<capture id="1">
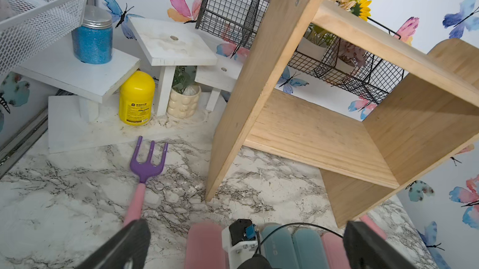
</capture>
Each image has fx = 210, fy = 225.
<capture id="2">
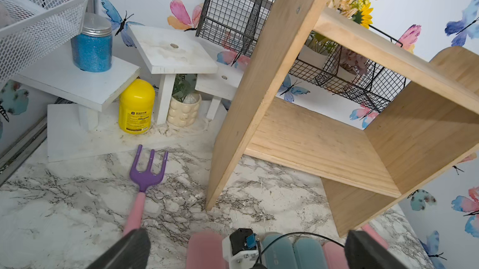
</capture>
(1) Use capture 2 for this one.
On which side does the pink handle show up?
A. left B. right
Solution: A
